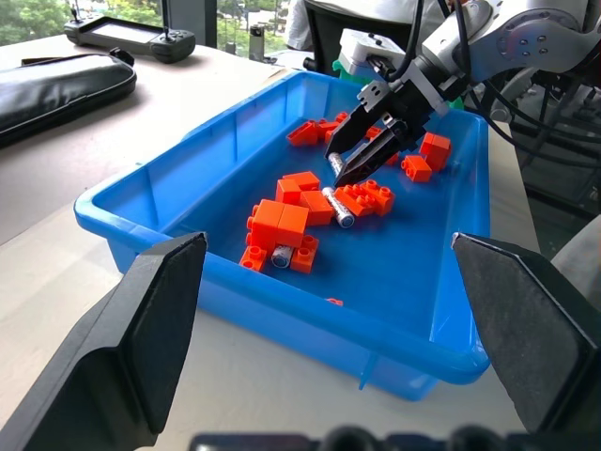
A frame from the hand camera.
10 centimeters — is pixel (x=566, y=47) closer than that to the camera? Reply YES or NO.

NO

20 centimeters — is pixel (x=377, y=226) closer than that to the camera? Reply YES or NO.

NO

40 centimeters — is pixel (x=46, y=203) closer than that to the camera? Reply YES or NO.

YES

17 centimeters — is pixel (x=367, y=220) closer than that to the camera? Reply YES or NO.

NO

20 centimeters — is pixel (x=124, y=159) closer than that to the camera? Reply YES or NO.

NO

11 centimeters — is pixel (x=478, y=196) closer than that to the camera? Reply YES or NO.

NO

